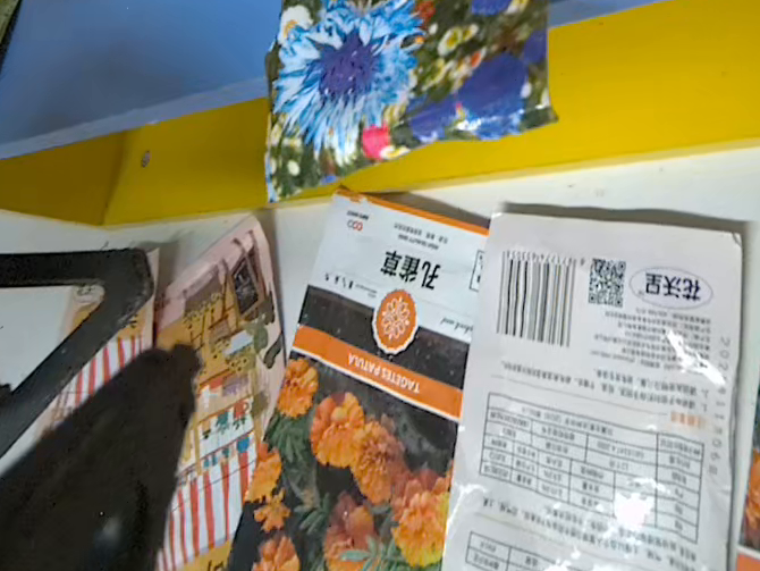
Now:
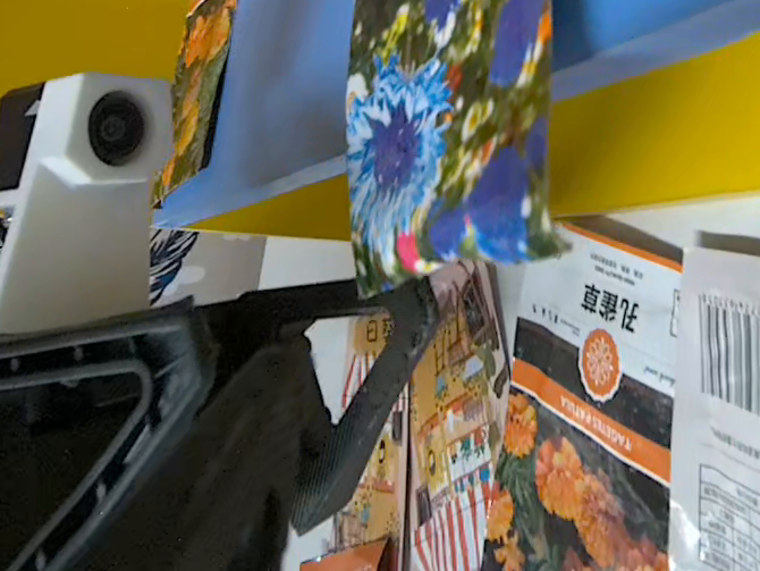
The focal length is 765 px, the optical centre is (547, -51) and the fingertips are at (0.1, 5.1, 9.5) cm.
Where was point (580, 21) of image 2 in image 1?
out of view
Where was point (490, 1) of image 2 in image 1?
out of view
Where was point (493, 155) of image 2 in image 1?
[483, 60]
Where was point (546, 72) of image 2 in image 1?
[542, 2]
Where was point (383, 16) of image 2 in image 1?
out of view
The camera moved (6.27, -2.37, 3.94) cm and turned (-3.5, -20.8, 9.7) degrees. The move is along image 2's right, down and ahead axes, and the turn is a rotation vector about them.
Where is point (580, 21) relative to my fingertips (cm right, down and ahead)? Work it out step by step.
Match in image 1: out of view, so can't triangulate
Estimated depth ≈ 13.4 cm
Right of the camera = (x − centre x) × depth / focal length = (580 − 547) × 13.4 / 765 = 0.6 cm
Down from the camera = (y − centre y) × depth / focal length = (21 − (-51)) × 13.4 / 765 = 1.3 cm
Offset = (right, down, depth) − fingertips = (0.6, 1.3, 13.4) − (0.1, 5.1, 9.5) = (0.5, -3.8, 3.9) cm
Between the fingers? no
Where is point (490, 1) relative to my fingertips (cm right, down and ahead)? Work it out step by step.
Match in image 1: out of view, so can't triangulate
Estimated depth ≈ 15.5 cm
Right of the camera = (x − centre x) × depth / focal length = (490 − 547) × 15.5 / 765 = -1.2 cm
Down from the camera = (y − centre y) × depth / focal length = (1 − (-51)) × 15.5 / 765 = 1.1 cm
Offset = (right, down, depth) − fingertips = (-1.2, 1.1, 15.5) − (0.1, 5.1, 9.5) = (-1.3, -4.0, 6.0) cm
Between the fingers? no
